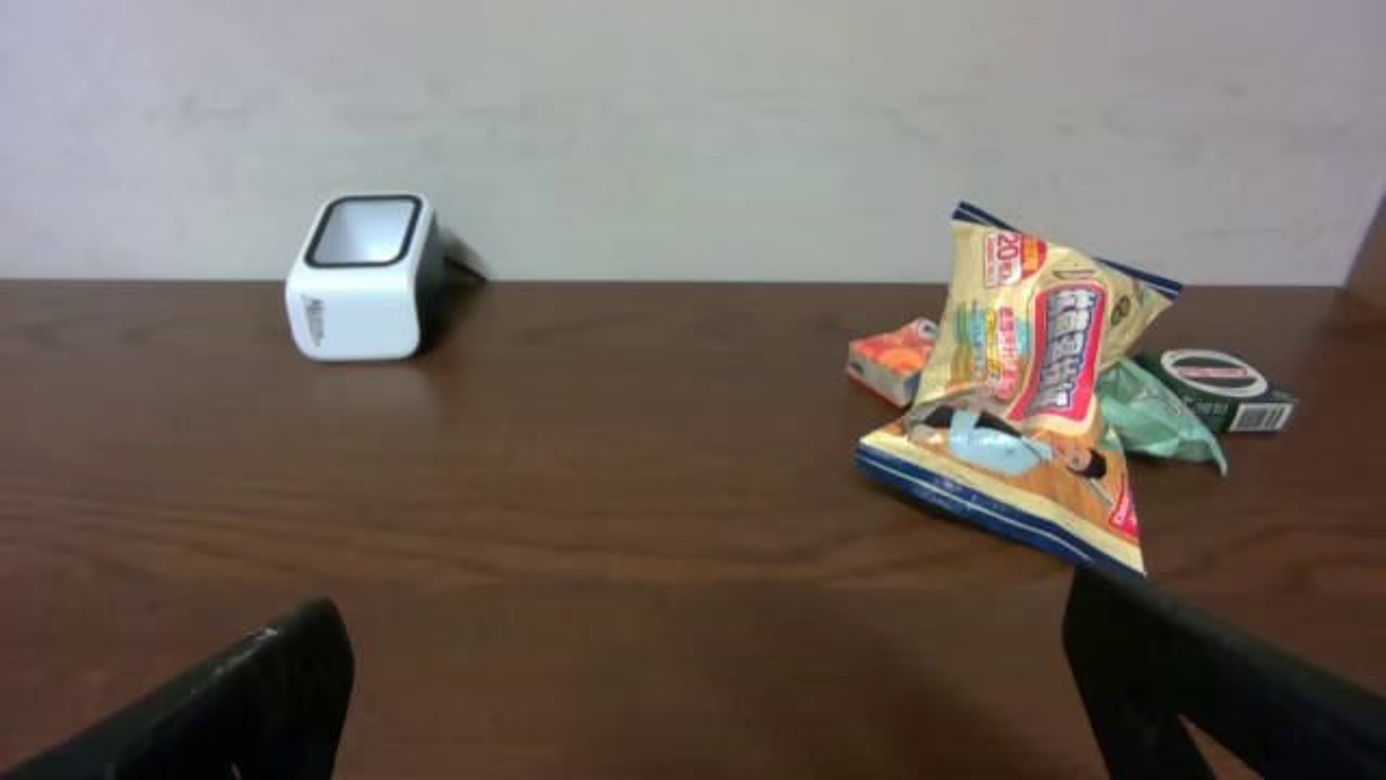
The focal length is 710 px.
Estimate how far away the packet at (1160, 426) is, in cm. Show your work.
Physical span ~ 3.9 cm
Edges: (1133, 451), (1184, 405)
Apparent span = sqrt((1184 - 1133)**2 + (451 - 405)**2) = 69 px
Distance from the camera = focal length * physical span / apparent span = 710 * 3.9 / 69 = 40.1 cm
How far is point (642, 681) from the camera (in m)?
0.28
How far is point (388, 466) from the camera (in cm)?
39.7
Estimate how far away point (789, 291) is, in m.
0.60
